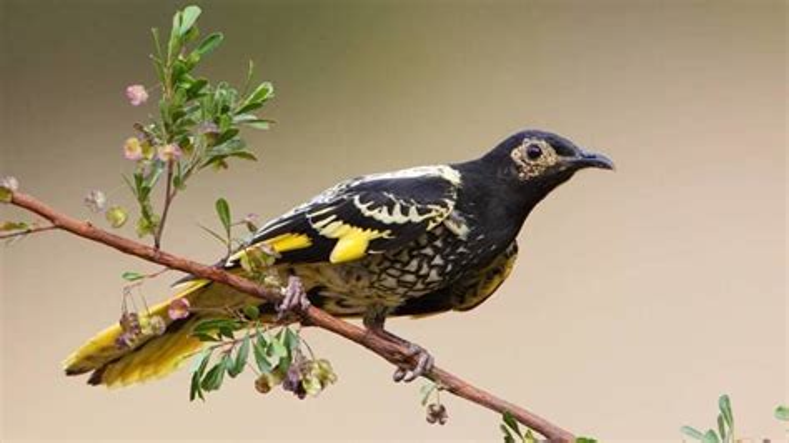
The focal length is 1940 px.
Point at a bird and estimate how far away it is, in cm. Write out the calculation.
Position in the image: (375, 250)
Endpoints: (65, 370), (610, 160)
Apparent size = sqrt((610 - 65)**2 + (370 - 160)**2) = 584 px
Physical size ~ 21.0 cm
Distance from the camera = focal length * physical size / apparent size = 1940 * 21.0 / 584 = 69.8 cm
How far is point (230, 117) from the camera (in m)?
0.54
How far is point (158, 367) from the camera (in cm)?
65.7
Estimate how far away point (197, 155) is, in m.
0.54
